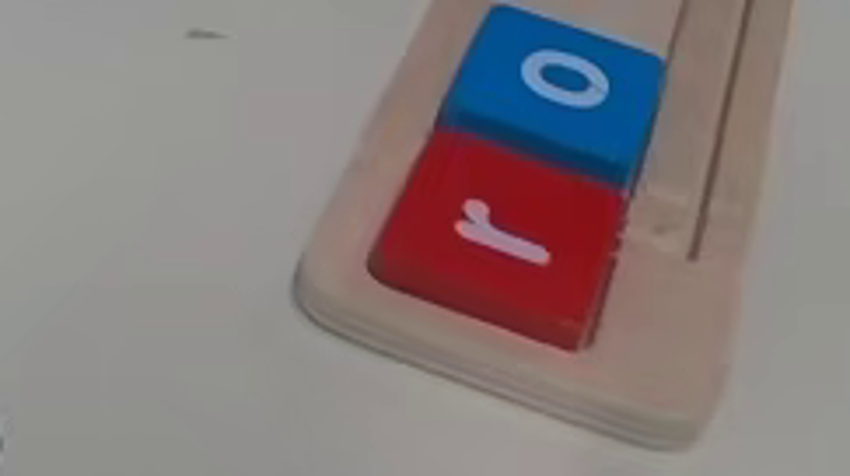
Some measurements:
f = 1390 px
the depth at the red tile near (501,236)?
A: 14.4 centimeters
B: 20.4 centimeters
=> B
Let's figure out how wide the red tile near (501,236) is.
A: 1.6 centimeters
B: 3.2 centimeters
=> B
